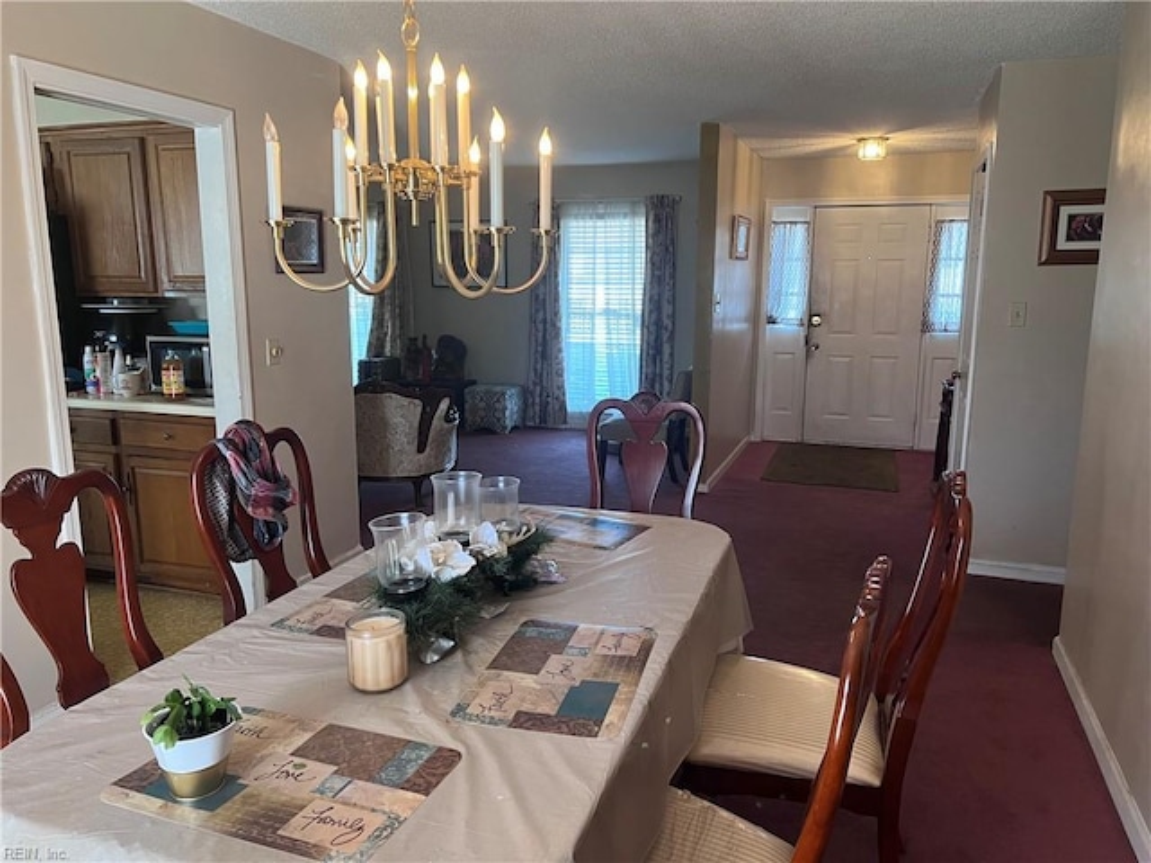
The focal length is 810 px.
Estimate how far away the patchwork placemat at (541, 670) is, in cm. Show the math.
Endpoints: (451, 715), (655, 636)
Real span: about 38.0 cm
Span in the image = sqrt((655 - 451)^2 + (715 - 636)^2) = 219 px
Distance from the camera = focal length * real span / span in the image = 810 * 38.0 / 219 = 140.5 cm
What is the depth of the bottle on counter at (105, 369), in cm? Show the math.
Endpoints: (103, 348), (104, 396)
Real span: about 22.1 cm
Span in the image = sqrt((104 - 103)^2 + (396 - 348)^2) = 48 px
Distance from the camera = focal length * real span / span in the image = 810 * 22.1 / 48 = 372.9 cm
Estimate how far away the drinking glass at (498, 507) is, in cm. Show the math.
Endpoints: (501, 476), (501, 532)
Real span: about 13.9 cm
Span in the image = 532 - 476 = 56 px
Distance from the camera = focal length * real span / span in the image = 810 * 13.9 / 56 = 201.1 cm
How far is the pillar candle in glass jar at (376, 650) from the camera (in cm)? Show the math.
Endpoints: (376, 608), (376, 693)
Real span: about 14.3 cm
Span in the image = 693 - 608 = 85 px
Distance from the camera = focal length * real span / span in the image = 810 * 14.3 / 85 = 136.3 cm
